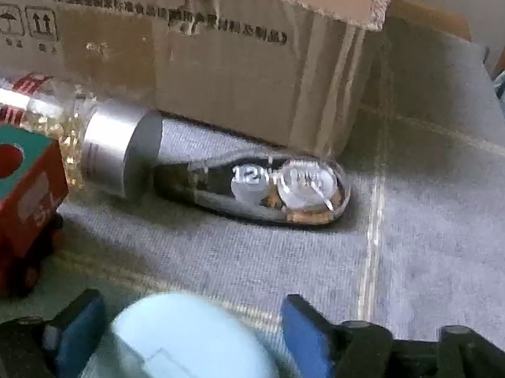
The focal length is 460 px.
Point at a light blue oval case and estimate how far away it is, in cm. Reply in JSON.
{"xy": [194, 366], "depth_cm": 12.1}
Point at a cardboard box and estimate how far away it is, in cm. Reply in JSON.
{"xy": [269, 57], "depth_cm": 18.7}
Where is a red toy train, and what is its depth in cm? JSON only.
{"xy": [3, 222], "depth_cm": 13.9}
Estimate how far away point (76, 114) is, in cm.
17.7
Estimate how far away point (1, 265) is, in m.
0.147
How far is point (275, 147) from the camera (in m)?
0.225
